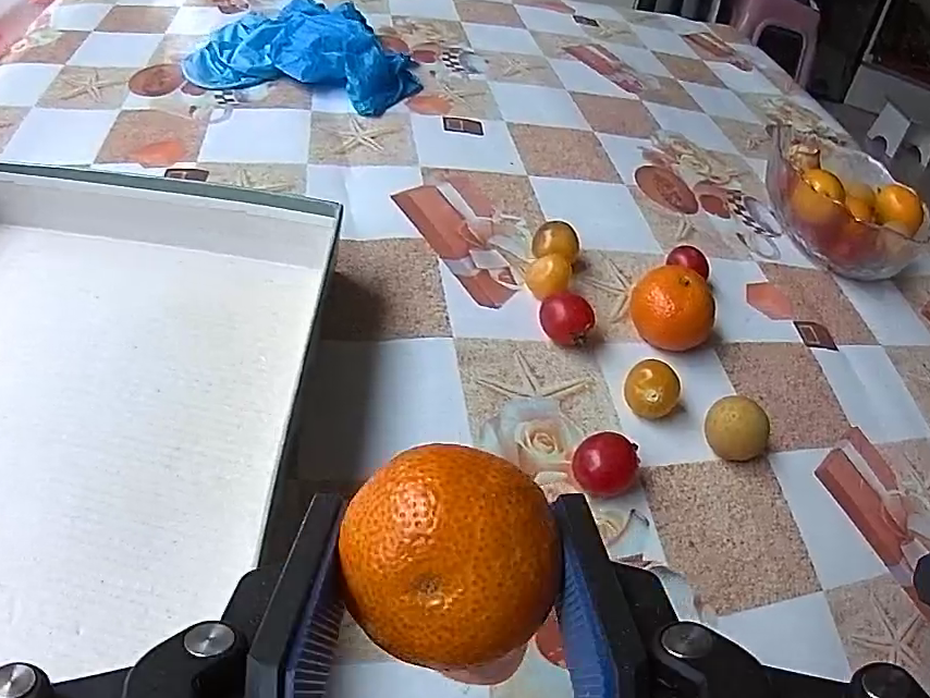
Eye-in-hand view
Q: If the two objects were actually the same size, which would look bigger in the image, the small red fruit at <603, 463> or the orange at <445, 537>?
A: the orange
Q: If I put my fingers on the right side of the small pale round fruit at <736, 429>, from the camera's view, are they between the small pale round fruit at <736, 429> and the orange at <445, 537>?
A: no
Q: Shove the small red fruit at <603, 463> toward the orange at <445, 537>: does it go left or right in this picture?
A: left
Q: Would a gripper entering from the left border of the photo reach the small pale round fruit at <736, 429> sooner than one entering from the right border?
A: no
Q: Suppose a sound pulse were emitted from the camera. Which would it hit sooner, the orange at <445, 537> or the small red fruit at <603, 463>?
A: the orange
